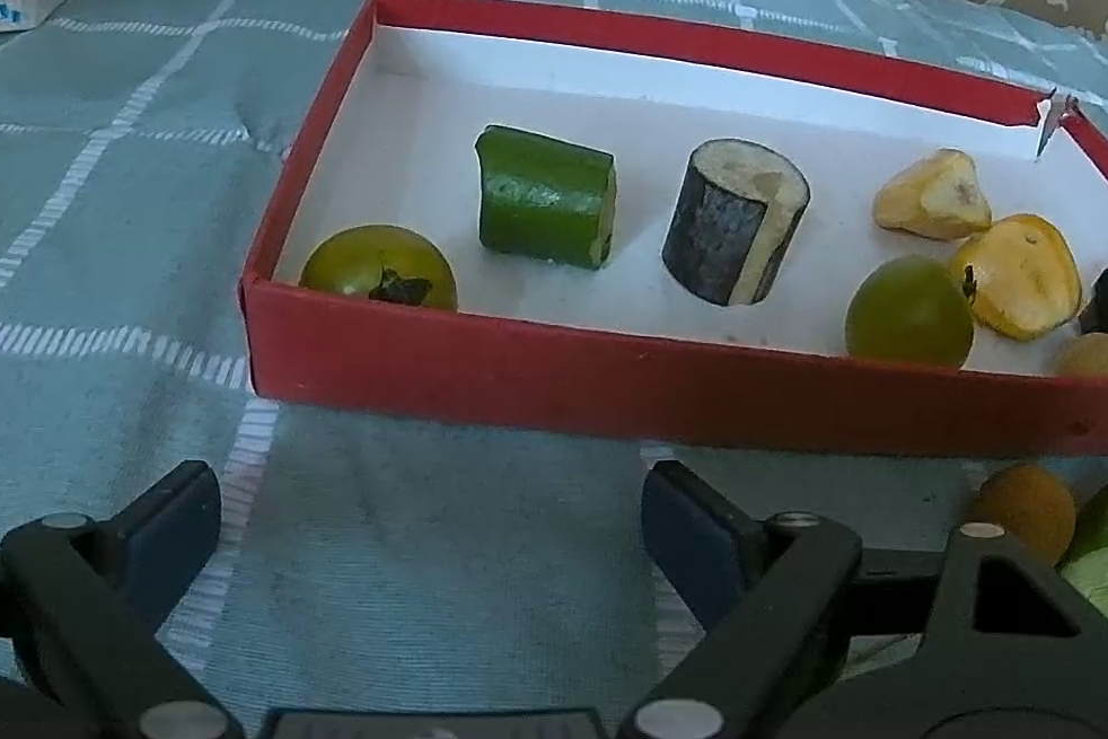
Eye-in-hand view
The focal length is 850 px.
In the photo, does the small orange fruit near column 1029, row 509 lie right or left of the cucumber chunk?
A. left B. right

B. right

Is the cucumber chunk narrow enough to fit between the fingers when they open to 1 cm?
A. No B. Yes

A. No

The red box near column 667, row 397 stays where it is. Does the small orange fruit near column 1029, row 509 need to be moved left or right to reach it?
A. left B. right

A. left

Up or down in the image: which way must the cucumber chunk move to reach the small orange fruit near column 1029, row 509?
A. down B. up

A. down

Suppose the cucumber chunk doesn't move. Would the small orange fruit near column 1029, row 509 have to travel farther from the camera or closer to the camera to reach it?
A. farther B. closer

A. farther

